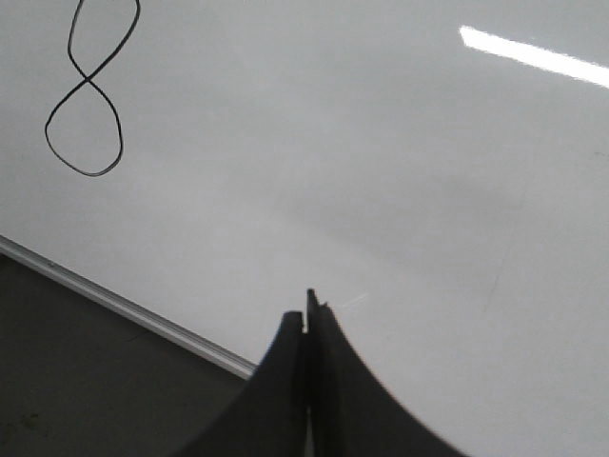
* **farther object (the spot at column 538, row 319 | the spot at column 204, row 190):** spot at column 204, row 190
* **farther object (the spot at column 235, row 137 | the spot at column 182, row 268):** spot at column 182, row 268
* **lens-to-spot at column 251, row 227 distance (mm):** 358
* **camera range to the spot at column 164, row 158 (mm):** 369
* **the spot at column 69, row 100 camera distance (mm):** 386
